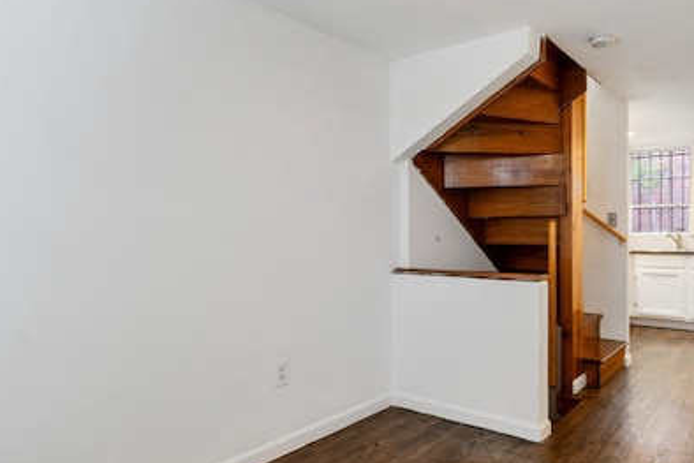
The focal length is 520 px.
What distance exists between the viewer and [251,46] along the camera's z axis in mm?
2508

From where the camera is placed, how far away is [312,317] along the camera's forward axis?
2.78m

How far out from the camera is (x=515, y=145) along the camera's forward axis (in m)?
3.19

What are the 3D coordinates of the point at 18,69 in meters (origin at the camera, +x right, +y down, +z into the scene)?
(-1.04, -0.52, 1.88)

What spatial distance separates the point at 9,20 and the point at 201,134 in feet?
2.31

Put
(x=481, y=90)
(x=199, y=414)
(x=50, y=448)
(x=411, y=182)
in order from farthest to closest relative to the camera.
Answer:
(x=411, y=182)
(x=481, y=90)
(x=199, y=414)
(x=50, y=448)

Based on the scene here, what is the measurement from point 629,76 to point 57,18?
3.25 metres

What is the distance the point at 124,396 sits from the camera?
2.10 metres

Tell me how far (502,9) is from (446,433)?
222 cm

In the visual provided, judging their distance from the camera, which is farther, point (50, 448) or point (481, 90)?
point (481, 90)

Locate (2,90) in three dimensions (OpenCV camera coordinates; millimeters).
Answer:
(-1069, -446, 1855)

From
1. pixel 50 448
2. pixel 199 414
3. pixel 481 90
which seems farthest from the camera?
pixel 481 90

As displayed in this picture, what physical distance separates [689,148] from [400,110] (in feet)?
14.5

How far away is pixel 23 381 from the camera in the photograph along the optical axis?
1883mm

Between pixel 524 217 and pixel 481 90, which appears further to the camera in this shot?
pixel 524 217

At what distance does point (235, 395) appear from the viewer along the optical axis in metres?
2.44

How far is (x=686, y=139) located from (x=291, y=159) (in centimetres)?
514

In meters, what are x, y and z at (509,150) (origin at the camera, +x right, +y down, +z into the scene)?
(1.06, -0.52, 3.21)

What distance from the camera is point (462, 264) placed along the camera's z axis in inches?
151

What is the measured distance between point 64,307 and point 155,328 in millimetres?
335

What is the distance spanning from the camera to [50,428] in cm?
193

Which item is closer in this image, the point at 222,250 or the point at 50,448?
the point at 50,448

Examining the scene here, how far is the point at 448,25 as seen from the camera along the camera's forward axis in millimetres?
2631
